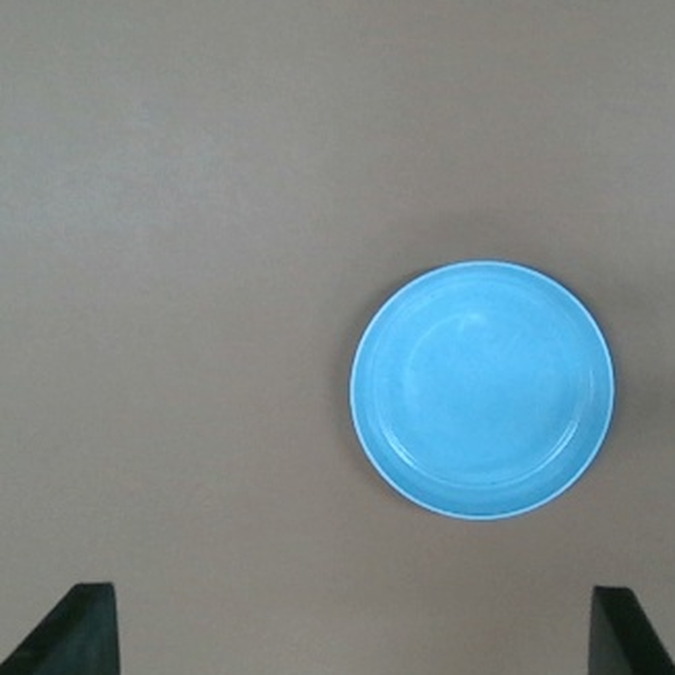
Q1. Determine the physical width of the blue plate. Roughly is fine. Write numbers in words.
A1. Eight inches.

